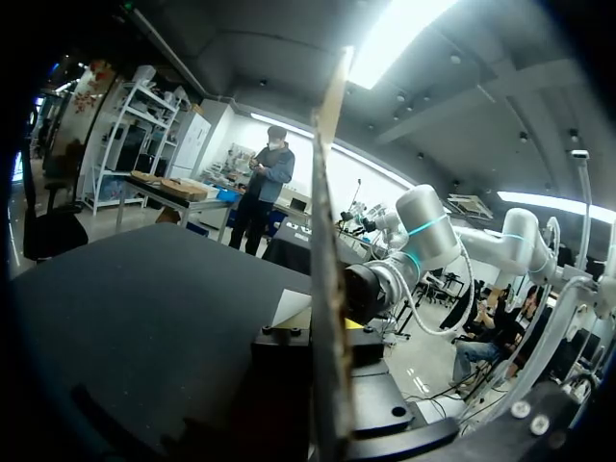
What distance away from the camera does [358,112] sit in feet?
11.811

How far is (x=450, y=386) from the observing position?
1.259 m

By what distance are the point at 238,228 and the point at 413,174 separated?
4.201m

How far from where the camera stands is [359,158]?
4.488 meters

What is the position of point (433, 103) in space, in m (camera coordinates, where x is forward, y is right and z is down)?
(1.912, 1.548, -1.789)

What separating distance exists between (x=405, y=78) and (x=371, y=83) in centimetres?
96.3

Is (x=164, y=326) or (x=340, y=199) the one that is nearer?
(x=164, y=326)

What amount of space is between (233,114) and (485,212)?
20.538ft

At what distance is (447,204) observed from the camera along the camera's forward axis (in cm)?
463.9

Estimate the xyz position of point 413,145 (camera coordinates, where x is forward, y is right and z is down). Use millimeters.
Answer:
(3918, 2207, -2115)

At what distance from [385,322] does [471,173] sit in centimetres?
421.1

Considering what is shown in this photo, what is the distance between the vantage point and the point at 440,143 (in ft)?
10.556

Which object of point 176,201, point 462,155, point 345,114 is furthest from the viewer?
point 345,114

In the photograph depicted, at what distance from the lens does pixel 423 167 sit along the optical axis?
440.0 centimetres

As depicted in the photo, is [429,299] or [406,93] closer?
[406,93]

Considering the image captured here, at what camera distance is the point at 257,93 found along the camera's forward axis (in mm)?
3514

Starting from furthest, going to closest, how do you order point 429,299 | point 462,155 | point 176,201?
point 429,299 → point 462,155 → point 176,201

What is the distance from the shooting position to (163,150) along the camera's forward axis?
2563 mm

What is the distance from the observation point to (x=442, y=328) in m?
2.424

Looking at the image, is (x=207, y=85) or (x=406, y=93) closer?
(x=406, y=93)

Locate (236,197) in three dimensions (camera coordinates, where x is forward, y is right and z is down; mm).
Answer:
(1936, -827, -414)

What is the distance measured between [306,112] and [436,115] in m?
2.770

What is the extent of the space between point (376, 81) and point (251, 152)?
11.361ft
